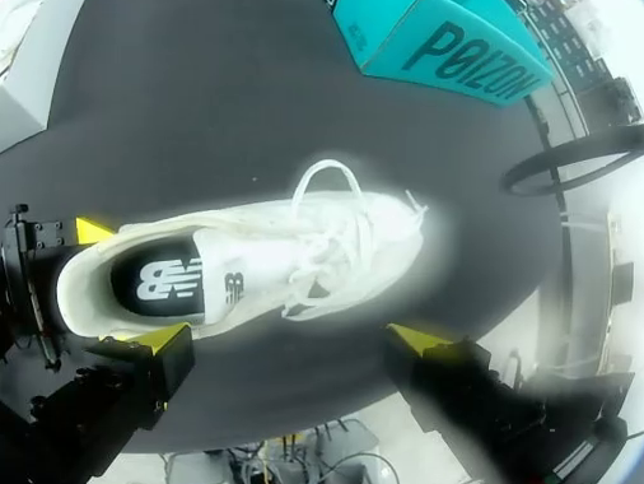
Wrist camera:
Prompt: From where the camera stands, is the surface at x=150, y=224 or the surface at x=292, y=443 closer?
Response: the surface at x=150, y=224

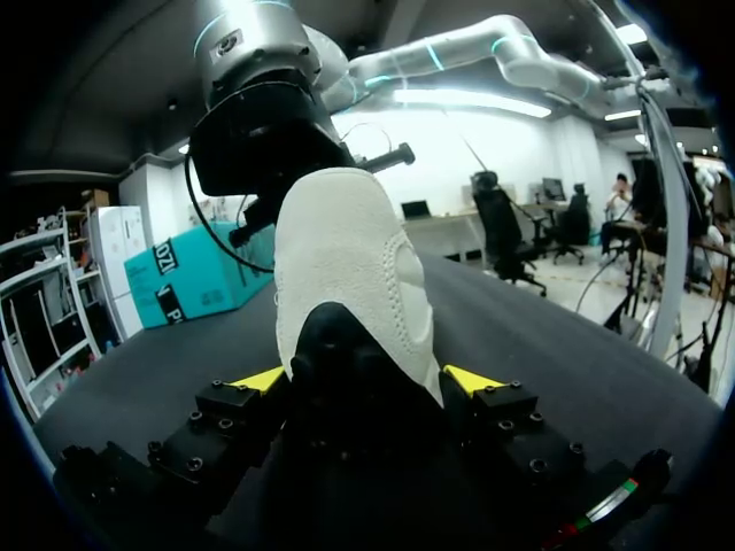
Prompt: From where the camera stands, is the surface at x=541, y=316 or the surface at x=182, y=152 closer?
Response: the surface at x=541, y=316

